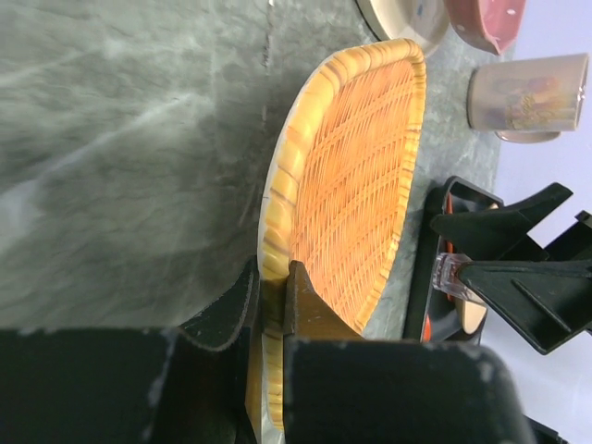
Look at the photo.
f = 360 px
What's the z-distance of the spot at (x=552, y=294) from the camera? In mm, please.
Approximately 241 mm.

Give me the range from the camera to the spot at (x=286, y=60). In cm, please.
20.6 cm from the camera.

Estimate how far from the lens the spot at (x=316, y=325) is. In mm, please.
Estimated at 82 mm.

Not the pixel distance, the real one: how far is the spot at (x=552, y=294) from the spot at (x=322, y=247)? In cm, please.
I'd say 16.9 cm.

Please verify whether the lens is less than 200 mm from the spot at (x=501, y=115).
nope

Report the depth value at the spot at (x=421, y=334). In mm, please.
Estimated at 394 mm.

